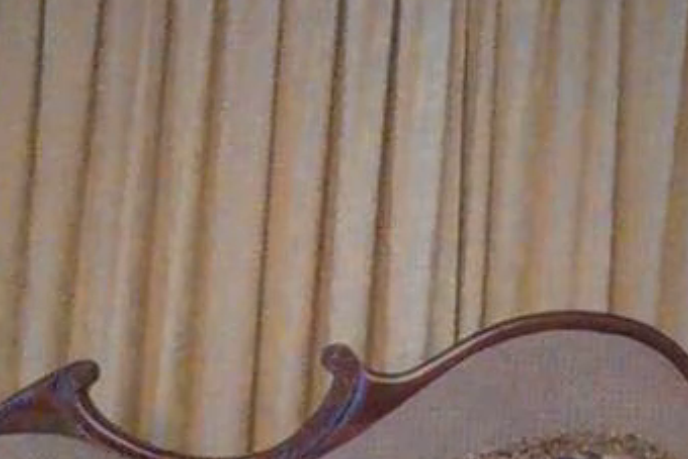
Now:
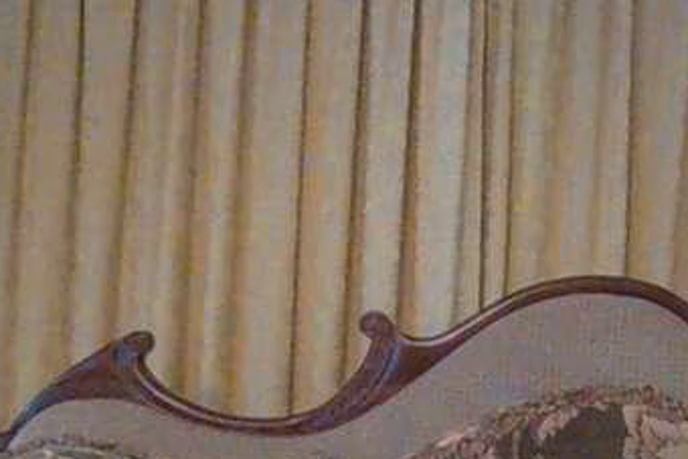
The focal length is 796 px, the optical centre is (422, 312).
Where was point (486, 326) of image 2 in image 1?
[460, 362]
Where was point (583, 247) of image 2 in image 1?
[565, 279]
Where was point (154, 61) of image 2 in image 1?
[117, 72]
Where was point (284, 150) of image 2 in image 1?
[251, 169]
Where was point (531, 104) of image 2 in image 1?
[512, 126]
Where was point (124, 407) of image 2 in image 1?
[63, 443]
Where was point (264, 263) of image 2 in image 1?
[226, 288]
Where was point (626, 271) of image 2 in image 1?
[609, 306]
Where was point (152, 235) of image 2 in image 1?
[109, 255]
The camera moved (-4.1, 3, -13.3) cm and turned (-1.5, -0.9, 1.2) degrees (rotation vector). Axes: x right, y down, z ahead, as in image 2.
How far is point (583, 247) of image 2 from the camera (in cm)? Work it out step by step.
Same point in image 1: (565, 279)
Lens distortion: small
Corrected for the turn = (565, 279) rotated by (1.5, 0.9, -1.2) degrees = (577, 255)
Shift in y = 255 - 247 = 8 px, too small to triangulate
Depth by eye ≈ 232.2 cm
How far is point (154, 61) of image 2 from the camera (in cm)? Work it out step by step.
Same point in image 1: (117, 72)
Lens distortion: small
Corrected for the turn = (117, 72) rotated by (1.5, 0.9, -1.2) degrees = (124, 57)
Shift in x = 124 - 154 = -30 px
Pixels from centre = 124 - 422 = -298 px
Depth = (focal length · move right - pixels from centre · move ahead) / shift = (796 · (-4.1) - (-298) · (-13.3)) / (-30) = (-3263.6 - 3963.4) / (-30) = -7227 / (-30) = 240.9 cm
